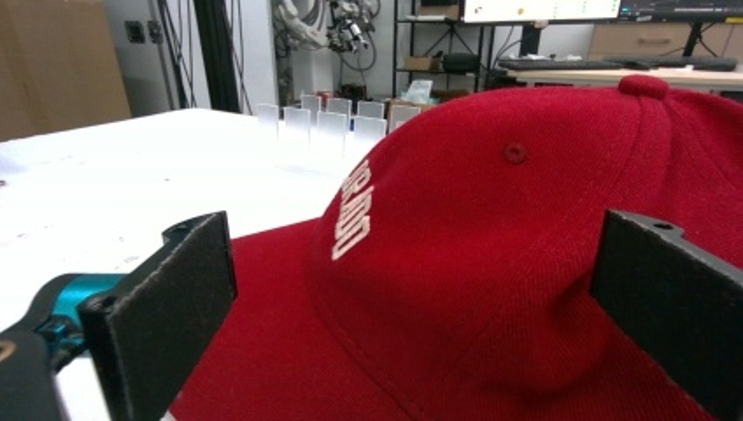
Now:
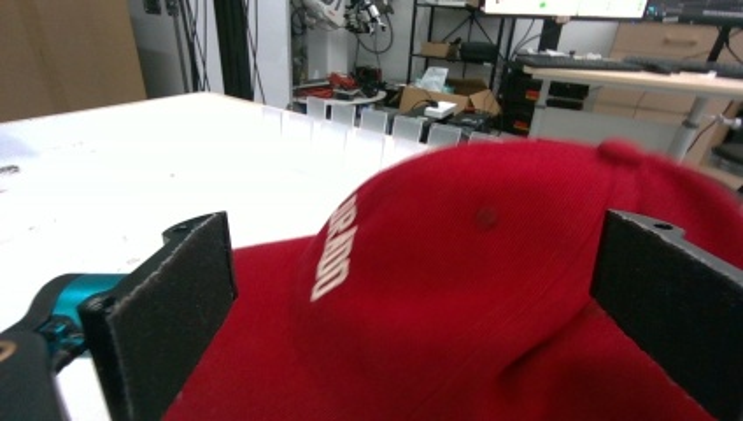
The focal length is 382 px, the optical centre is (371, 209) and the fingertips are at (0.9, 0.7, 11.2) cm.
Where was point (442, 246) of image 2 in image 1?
[471, 186]
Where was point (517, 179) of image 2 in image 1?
[543, 114]
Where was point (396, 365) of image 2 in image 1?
[435, 311]
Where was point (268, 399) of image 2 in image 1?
[293, 370]
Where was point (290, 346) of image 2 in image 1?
[311, 315]
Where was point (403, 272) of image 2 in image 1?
[431, 218]
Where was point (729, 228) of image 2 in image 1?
out of view
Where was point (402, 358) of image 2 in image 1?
[440, 303]
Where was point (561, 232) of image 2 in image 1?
[597, 159]
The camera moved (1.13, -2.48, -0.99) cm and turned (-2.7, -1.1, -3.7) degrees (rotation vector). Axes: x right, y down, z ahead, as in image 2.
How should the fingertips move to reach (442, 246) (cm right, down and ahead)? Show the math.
In image 1: (471, 186)
Lens distortion: small
Corrected for the turn = (471, 186) rotated by (2.7, 1.1, 3.7) degrees = (481, 175)
Disparity in y = 175 - 246 = -71 px
Pixels from centre = 175 - 209 = -34 px
Depth = (focal length × move down - pixels from centre × move ahead) / disparity = (382 × (-2.48) - (-34) × (-0.99)) / (-71) = (-947.36 - 33.66) / (-71) = -981.02 / (-71) = 13.8 cm
Right of the camera = (x - centre x) × depth / focal length = (442 - 371) × 13.8 / 382 = 2.6 cm
Down from the camera = (y - centre y) × depth / focal length = (246 - 209) × 13.8 / 382 = 1.3 cm
From the fingertips = (right, down, depth) - fingertips = (2.6, 1.3, 13.8) - (0.9, 0.7, 11.2) = (1.7, 0.6, 2.6) cm
Would the fingertips close on that exact spot? no
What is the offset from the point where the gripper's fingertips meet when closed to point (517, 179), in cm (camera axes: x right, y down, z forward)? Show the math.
In image 1: (543, 114)
Lens distortion: small
Corrected for the turn = (543, 114) rotated by (2.7, 1.1, 3.7) degrees = (561, 106)
Disparity in y = 106 - 179 = -73 px
Pixels from centre = 106 - 209 = -103 px
Depth = (focal length × move down - pixels from centre × move ahead) / disparity = (382 × (-2.48) - (-103) × (-0.99)) / (-73) = (-947.36 - 101.97) / (-73) = -1049.33 / (-73) = 14.4 cm
Right of the camera = (x - centre x) × depth / focal length = (517 - 371) × 14.4 / 382 = 5.5 cm
Down from the camera = (y - centre y) × depth / focal length = (179 - 209) × 14.4 / 382 = -1.1 cm
From the fingertips = (right, down, depth) - fingertips = (5.5, -1.1, 14.4) - (0.9, 0.7, 11.2) = (4.6, -1.8, 3.2) cm
Would the fingertips close on that exact spot? no
